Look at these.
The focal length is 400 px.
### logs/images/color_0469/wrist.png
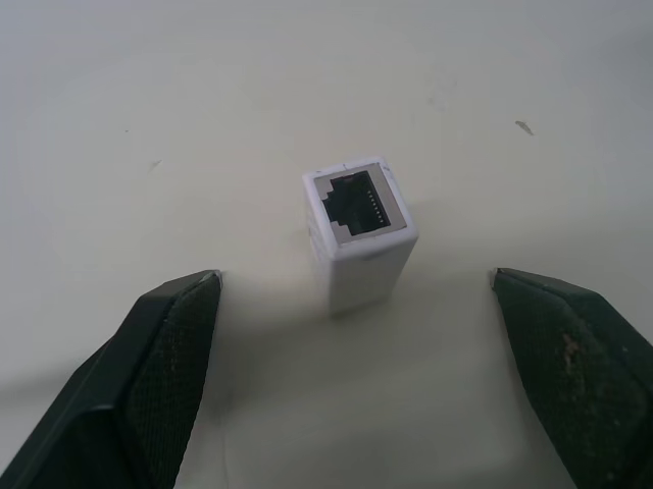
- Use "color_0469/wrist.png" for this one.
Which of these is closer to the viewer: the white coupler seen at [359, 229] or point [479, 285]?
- The white coupler seen at [359, 229] is the nearer one.
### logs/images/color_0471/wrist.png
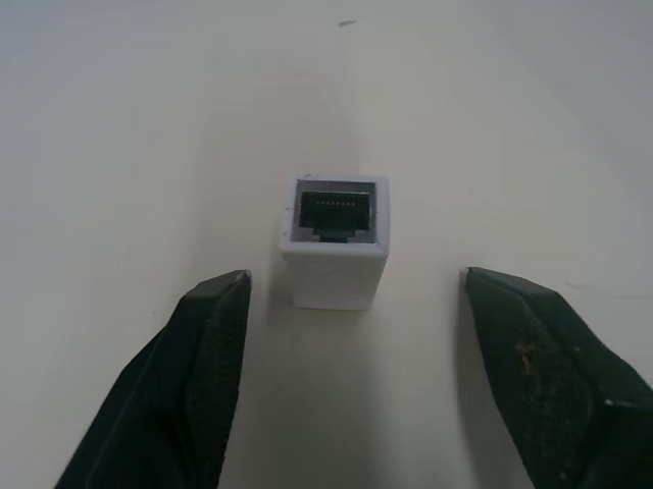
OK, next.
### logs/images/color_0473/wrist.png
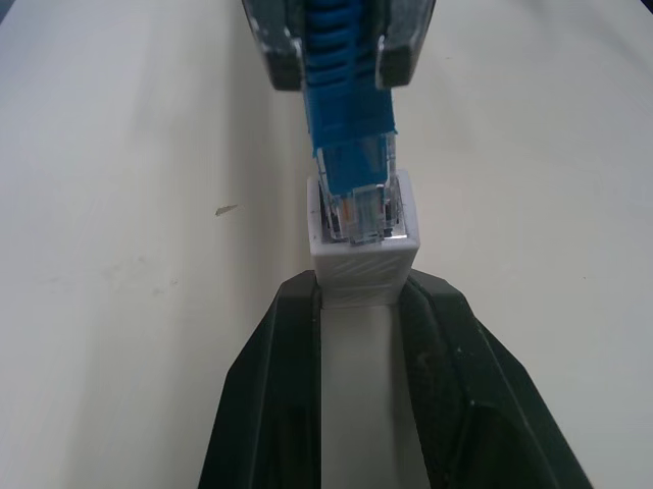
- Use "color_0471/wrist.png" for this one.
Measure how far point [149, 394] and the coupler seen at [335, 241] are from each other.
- Close to 4.1cm.
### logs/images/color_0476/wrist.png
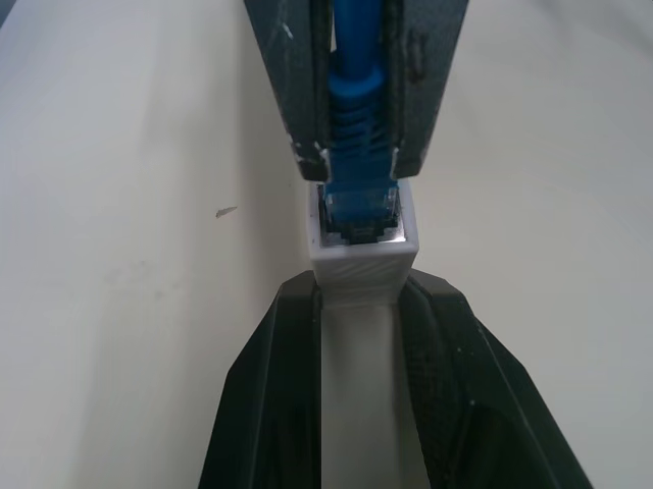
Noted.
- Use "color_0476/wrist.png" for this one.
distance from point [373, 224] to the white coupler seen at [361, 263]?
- Best guess: 0.9cm.
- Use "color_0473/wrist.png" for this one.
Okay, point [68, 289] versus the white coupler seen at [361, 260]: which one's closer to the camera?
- It looks like the white coupler seen at [361, 260] is nearer.
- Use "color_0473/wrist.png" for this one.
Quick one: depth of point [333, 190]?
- About 6.7cm from the camera.
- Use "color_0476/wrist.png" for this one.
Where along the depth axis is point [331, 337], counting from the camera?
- 9.7cm or so.
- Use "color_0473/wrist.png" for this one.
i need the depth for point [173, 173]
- 13.1cm, roughly.
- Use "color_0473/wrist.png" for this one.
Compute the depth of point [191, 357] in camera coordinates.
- The depth is 10.1cm.
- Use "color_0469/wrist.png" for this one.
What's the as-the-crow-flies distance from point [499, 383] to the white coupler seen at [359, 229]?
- Roughly 5.0cm.
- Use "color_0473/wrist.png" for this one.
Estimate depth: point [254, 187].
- Estimated at 12.6cm.
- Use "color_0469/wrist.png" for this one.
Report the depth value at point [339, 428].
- That's 8.7cm.
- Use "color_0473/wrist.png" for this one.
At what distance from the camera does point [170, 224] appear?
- The camera is 12.0cm from point [170, 224].
